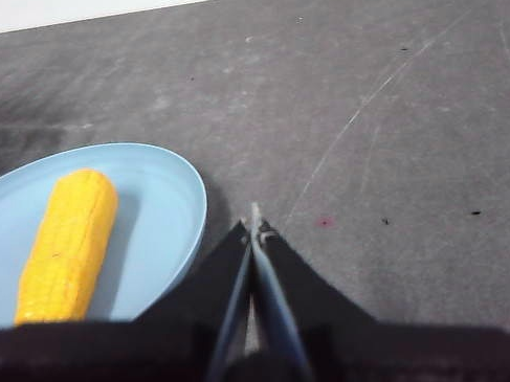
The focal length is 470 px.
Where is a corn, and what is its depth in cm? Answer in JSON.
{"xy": [58, 282], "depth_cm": 24.7}
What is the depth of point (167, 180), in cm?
35.0
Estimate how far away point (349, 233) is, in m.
0.286
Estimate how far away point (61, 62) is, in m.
0.629
